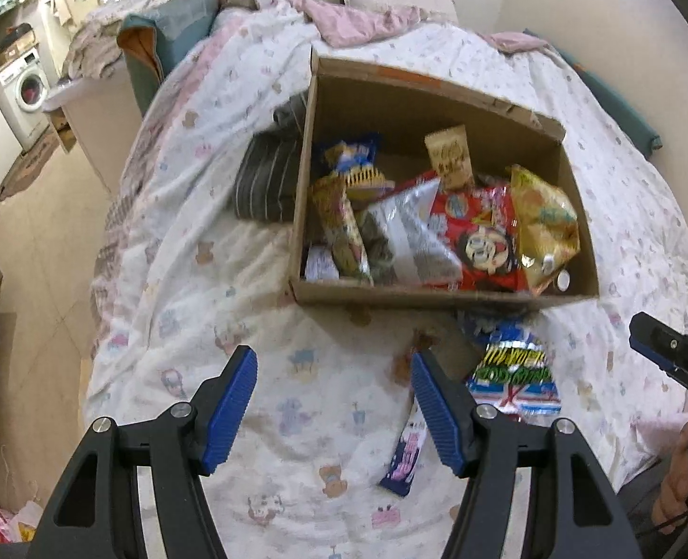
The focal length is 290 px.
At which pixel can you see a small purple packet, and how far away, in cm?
(406, 453), 18.5 cm

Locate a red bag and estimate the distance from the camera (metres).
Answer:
[481, 240], 0.234 metres

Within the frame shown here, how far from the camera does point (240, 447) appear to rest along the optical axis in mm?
184

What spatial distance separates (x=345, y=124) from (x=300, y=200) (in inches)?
5.41

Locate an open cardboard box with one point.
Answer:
(440, 301)

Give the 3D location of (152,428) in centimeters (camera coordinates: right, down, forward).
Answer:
(-5.2, 4.1, 5.9)

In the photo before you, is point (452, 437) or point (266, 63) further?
point (266, 63)

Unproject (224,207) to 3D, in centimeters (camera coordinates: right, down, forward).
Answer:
(-12.6, -7.6, 28.4)

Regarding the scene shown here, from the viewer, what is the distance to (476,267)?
22.6 centimetres

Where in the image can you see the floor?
(48,240)

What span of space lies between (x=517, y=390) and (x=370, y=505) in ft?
0.468

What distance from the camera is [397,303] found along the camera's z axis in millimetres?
223

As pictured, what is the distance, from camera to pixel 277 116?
0.988ft

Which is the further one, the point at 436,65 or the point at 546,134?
the point at 436,65

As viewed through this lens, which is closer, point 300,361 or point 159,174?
point 300,361

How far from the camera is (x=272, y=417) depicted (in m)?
0.194

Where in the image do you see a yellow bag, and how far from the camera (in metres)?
(545, 226), 0.196 metres

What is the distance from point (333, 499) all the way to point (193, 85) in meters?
0.492

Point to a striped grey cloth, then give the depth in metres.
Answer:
(264, 182), 0.271 metres

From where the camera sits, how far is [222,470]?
172 millimetres

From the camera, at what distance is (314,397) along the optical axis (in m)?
0.207

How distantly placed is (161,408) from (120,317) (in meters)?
0.112

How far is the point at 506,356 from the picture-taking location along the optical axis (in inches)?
7.54
